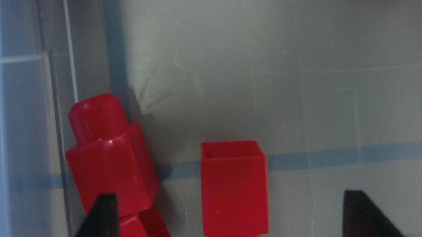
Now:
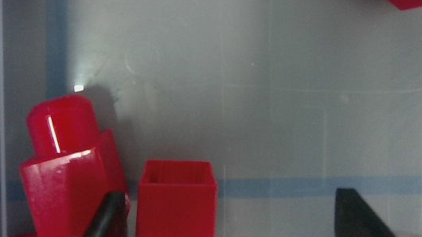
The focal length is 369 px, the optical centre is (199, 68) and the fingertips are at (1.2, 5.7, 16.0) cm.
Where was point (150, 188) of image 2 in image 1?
[209, 162]
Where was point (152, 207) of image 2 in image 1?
[213, 178]
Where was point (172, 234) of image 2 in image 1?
[231, 199]
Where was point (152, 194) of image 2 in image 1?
[211, 167]
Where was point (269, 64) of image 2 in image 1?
[299, 51]
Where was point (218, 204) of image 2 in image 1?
[267, 173]
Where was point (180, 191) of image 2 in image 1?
[234, 163]
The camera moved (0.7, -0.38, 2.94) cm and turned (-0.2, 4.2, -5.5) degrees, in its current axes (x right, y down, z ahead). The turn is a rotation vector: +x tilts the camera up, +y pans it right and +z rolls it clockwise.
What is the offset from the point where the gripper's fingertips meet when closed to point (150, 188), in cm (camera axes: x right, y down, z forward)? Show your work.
Match in image 1: (209, 162)
Lens distortion: small
Without the rotation = (209, 162) rotated by (0.2, -4.2, 5.5) degrees = (173, 160)
Parallax in y = 160 - 188 = -28 px
Pixels from centre = 160 - 68 = 92 px
Depth = (focal length * move down - pixels from centre * move ahead) / parallax = (369 * (-0.38) - 92 * 2.94) / (-28) = (-140.22 - 270.48) / (-28) = -410.7 / (-28) = 14.7 cm
Right of the camera = (x - centre x) * depth / focal length = (150 - 199) * 14.7 / 369 = -2.0 cm
Down from the camera = (y - centre y) * depth / focal length = (188 - 68) * 14.7 / 369 = 4.8 cm
Offset = (right, down, depth) - fingertips = (-2.0, 4.8, 14.7) - (1.2, 5.7, 16.0) = (-3.2, -0.9, -1.3) cm
Between the fingers? maybe
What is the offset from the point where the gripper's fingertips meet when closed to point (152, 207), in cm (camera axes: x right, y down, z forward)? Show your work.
Match in image 1: (213, 178)
Lens distortion: small
Without the rotation = (213, 178) rotated by (0.2, -4.2, 5.5) degrees = (175, 176)
Parallax in y = 176 - 207 = -31 px
Pixels from centre = 176 - 68 = 108 px
Depth = (focal length * move down - pixels from centre * move ahead) / parallax = (369 * (-0.38) - 108 * 2.94) / (-31) = (-140.22 - 317.52) / (-31) = -457.74 / (-31) = 14.8 cm
Right of the camera = (x - centre x) * depth / focal length = (152 - 199) * 14.8 / 369 = -1.9 cm
Down from the camera = (y - centre y) * depth / focal length = (207 - 68) * 14.8 / 369 = 5.6 cm
Offset = (right, down, depth) - fingertips = (-1.9, 5.6, 14.8) - (1.2, 5.7, 16.0) = (-3.1, -0.1, -1.2) cm
Between the fingers? maybe
